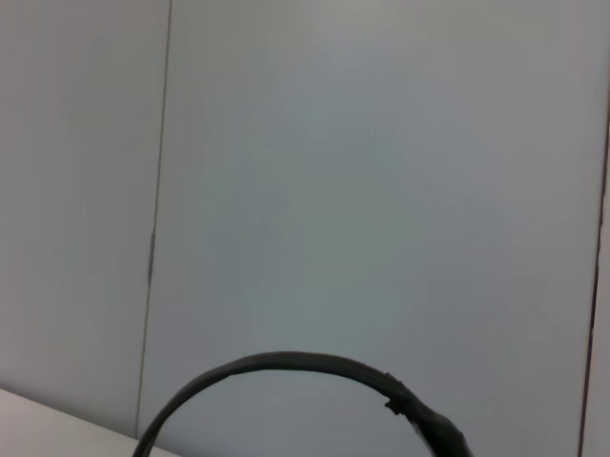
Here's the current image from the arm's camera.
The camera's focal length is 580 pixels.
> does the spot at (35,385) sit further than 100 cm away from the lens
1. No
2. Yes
1. No
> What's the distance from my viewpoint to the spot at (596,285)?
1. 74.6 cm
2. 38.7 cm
2. 38.7 cm
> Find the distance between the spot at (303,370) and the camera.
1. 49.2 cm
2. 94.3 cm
1. 49.2 cm
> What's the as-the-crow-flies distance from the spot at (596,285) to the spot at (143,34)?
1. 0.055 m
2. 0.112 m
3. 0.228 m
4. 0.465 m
4. 0.465 m
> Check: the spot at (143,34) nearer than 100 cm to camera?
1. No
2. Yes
2. Yes
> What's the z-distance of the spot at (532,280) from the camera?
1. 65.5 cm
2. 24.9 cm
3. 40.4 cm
3. 40.4 cm
